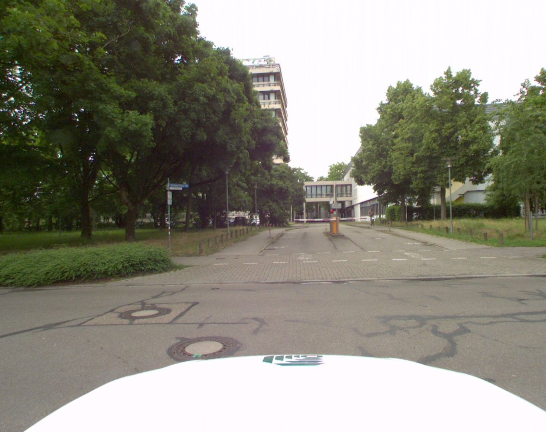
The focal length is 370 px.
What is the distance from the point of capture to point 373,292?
744 cm

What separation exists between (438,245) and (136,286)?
1269 cm

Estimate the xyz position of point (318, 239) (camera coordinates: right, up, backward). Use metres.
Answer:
(2.71, -1.33, -21.17)

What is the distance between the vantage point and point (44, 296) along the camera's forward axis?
338 inches

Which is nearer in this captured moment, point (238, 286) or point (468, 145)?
point (238, 286)

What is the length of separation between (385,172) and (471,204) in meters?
12.8

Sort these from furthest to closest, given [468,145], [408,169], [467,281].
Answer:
[408,169] → [468,145] → [467,281]

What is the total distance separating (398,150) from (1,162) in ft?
89.6

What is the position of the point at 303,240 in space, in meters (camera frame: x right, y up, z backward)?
(1.85, -1.37, -21.17)

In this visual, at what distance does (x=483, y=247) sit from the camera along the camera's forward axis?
14.4 meters

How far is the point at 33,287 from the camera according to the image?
9875 mm

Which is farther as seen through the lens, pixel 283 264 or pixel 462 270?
pixel 283 264

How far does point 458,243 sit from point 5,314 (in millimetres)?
16094

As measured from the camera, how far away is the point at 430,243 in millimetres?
17043

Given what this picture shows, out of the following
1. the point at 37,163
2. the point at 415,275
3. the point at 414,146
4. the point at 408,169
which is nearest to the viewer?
the point at 415,275

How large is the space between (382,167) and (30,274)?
94.6 ft

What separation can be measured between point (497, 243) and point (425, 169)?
1338 centimetres

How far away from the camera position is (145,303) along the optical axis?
7.27m

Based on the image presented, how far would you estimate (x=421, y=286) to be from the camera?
7931 millimetres

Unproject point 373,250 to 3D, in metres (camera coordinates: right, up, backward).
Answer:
(4.10, -1.37, -14.72)

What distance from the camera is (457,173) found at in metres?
26.6

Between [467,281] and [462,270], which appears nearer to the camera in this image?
[467,281]

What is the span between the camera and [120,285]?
966 centimetres
